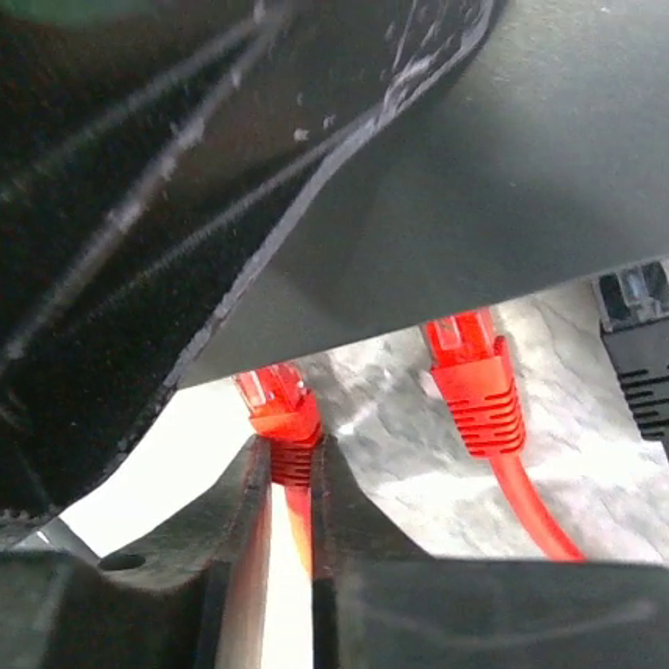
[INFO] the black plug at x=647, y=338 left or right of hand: right
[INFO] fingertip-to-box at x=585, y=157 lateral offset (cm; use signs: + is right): 4.4
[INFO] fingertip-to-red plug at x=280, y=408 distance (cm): 1.4
